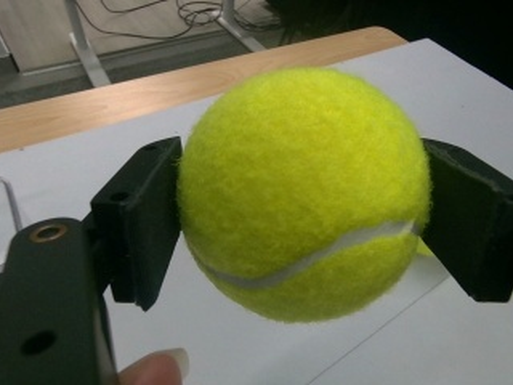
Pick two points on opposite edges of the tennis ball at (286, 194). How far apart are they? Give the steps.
Real span ≈ 6.5 cm
Opposite edges: (178, 194), (428, 194)
Span in the image = 428 − 178 = 250 px
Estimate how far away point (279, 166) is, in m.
0.077
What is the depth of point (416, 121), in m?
0.424
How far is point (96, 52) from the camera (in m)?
1.664
